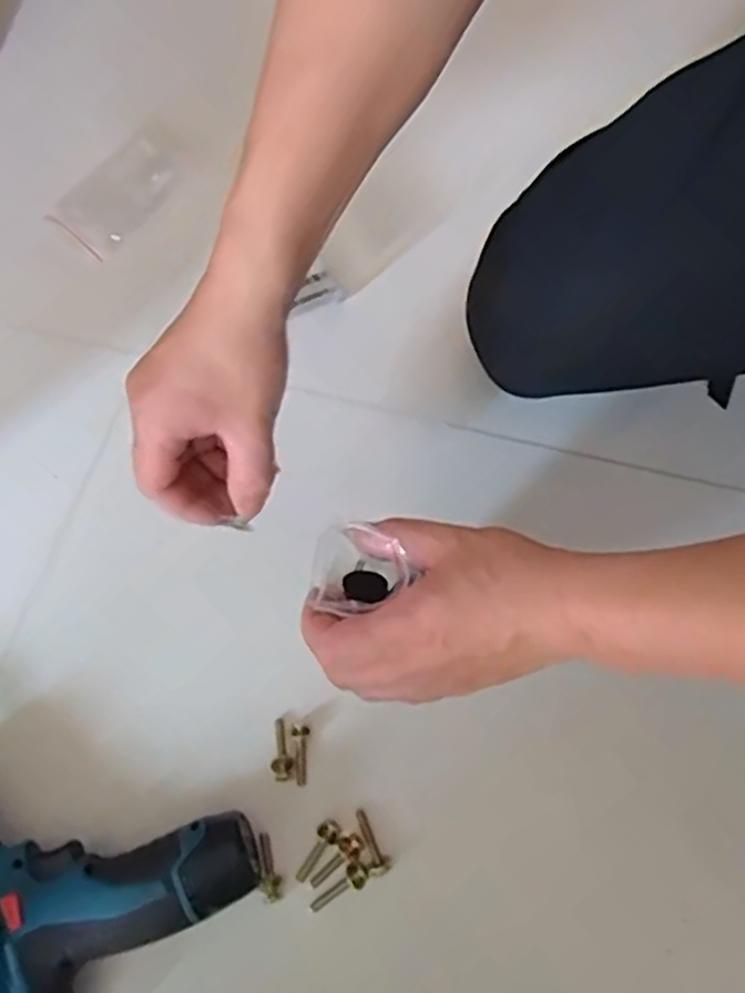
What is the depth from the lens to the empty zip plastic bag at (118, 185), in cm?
65.0
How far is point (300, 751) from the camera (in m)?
0.457
